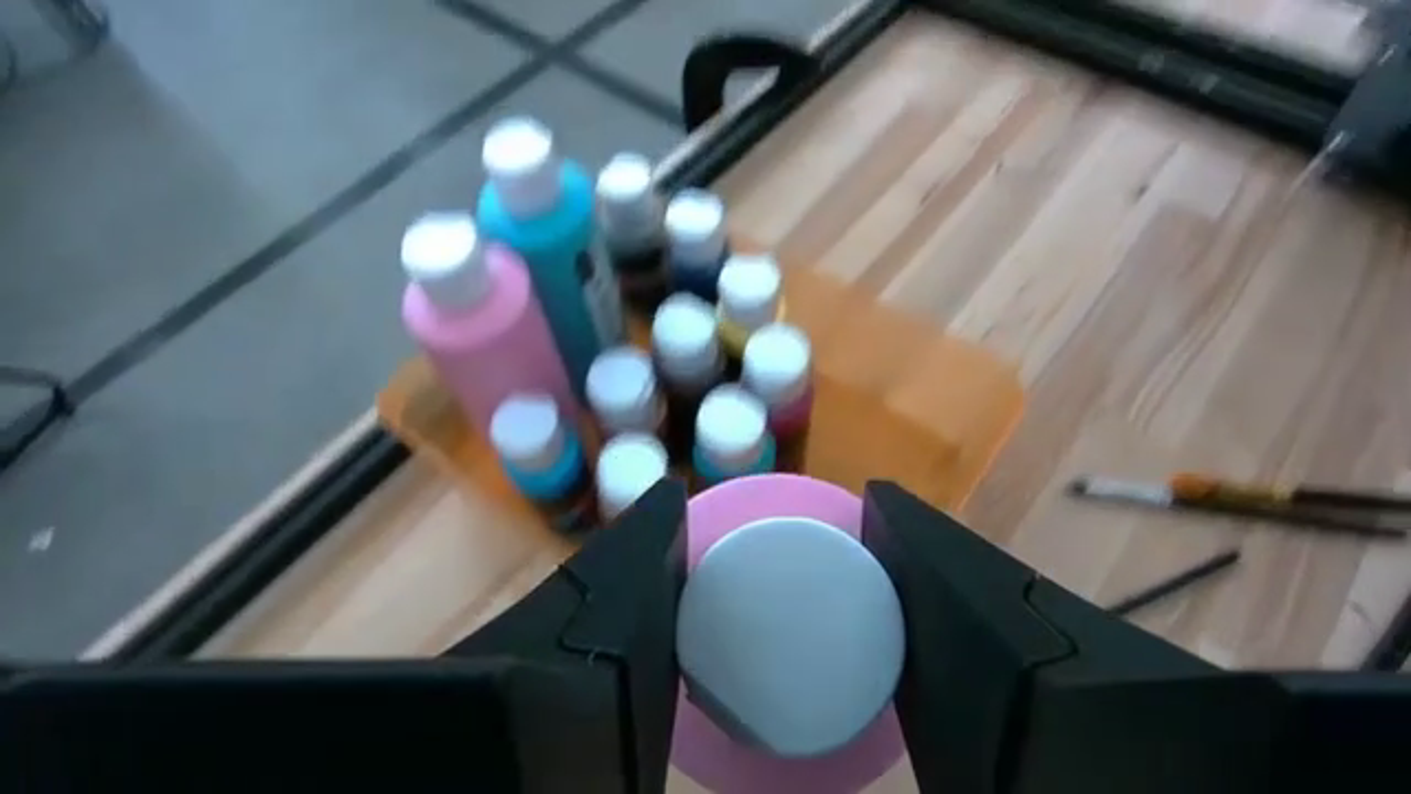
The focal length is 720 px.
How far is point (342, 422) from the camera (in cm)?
140.0
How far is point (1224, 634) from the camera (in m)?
0.321
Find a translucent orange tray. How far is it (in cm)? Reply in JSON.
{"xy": [918, 404], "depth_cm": 38.3}
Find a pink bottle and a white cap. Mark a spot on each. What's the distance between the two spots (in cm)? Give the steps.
Pink bottle: pixel (472, 316), depth ≈ 26.3 cm
White cap: pixel (444, 252), depth ≈ 24.7 cm
Offset across the image ≈ 2.1 cm
Depth offset = 26.3 - 24.7 = 1.6 cm
Distance = √(offset across the image² + depth offset²) = √(2.1² + 1.6²) = 2.6 cm
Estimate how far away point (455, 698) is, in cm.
3.5
